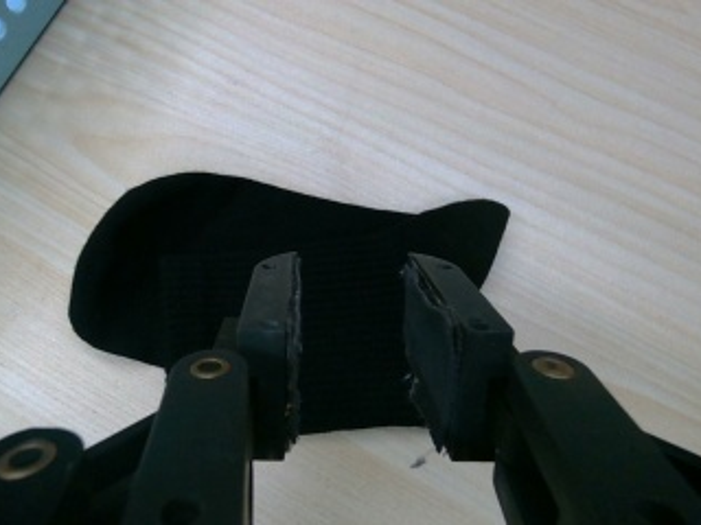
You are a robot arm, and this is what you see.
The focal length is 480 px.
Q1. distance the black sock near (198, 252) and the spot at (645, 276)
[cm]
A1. ~18.3 centimetres

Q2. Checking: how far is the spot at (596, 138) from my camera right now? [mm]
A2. ~215 millimetres

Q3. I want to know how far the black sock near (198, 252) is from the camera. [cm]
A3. ~19.2 centimetres

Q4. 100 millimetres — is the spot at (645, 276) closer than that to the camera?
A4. No

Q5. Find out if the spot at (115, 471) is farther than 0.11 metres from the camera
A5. No

